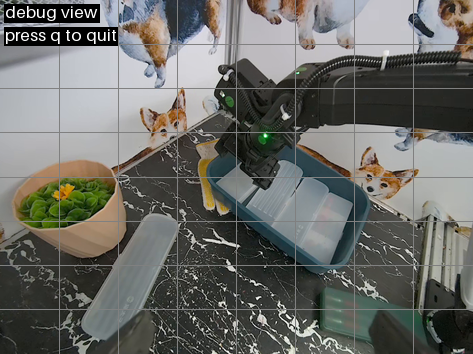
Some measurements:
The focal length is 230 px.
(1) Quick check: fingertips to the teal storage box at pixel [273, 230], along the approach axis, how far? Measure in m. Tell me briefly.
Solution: 0.304 meters from the fingertips.
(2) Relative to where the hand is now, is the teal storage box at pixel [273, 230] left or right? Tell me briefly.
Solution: Easy: right.
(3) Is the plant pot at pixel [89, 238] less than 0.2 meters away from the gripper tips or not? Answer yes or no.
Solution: no
